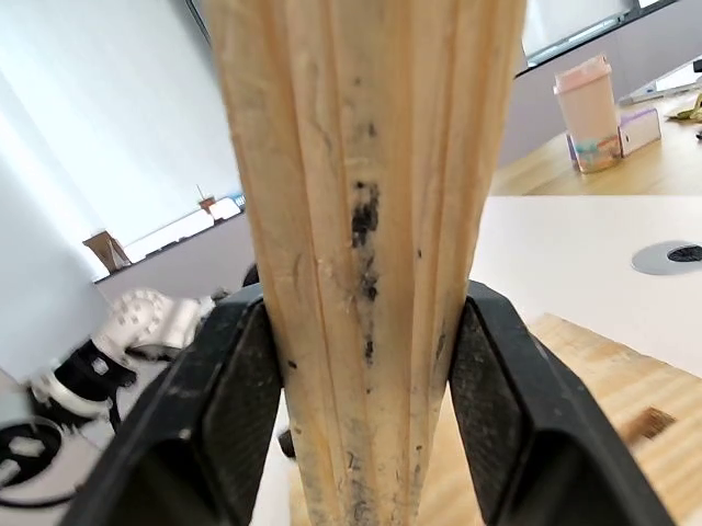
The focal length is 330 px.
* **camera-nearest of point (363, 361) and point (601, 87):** point (363, 361)
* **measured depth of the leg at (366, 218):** 5.8 centimeters
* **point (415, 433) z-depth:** 8.6 centimeters
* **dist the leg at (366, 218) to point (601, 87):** 68.1 centimeters
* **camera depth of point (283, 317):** 7.0 centimeters
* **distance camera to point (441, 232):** 6.1 centimeters
